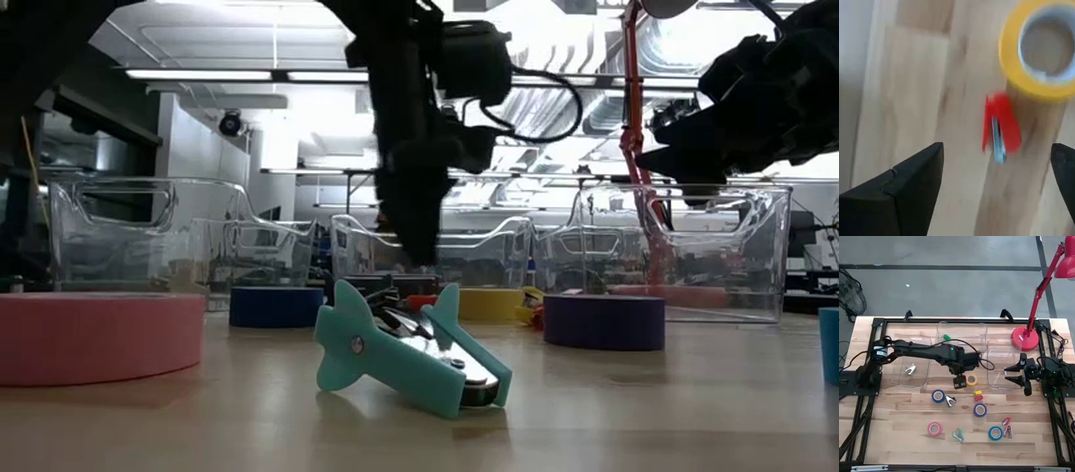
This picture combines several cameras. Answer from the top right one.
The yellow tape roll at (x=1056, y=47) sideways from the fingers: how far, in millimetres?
right 41 millimetres
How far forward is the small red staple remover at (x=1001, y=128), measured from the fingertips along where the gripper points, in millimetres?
34 millimetres
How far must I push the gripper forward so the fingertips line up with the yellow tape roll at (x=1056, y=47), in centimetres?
5.3 centimetres
